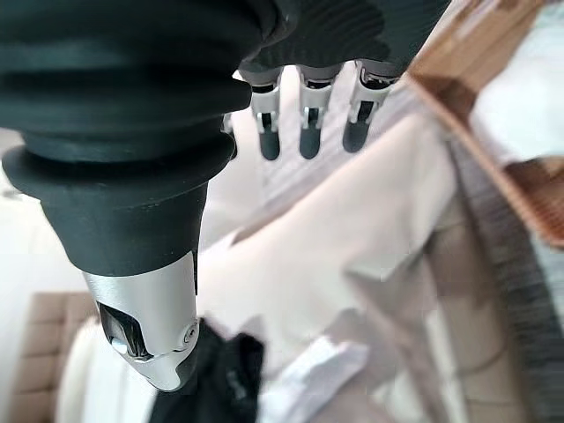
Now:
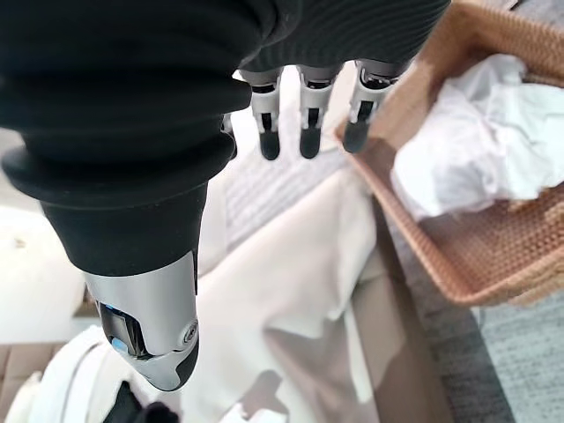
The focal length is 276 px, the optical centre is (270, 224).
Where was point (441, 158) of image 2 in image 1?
[536, 97]
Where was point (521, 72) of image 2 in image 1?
out of view
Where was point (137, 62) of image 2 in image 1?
on the gripper
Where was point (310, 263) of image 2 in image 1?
[385, 210]
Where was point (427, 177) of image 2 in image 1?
[518, 118]
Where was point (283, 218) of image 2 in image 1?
[350, 166]
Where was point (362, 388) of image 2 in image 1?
[437, 327]
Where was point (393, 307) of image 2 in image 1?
[471, 253]
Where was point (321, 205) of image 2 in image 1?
[393, 152]
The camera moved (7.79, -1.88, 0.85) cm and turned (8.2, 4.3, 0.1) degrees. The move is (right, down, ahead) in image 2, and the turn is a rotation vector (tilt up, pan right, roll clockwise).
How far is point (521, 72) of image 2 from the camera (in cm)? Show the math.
Same point in image 1: out of view, so can't triangulate
Estimated depth ~ 39.4 cm
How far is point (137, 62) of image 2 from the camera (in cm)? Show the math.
Same point in image 1: it moves with the camera, so can't triangulate
Estimated depth ~ 4.5 cm
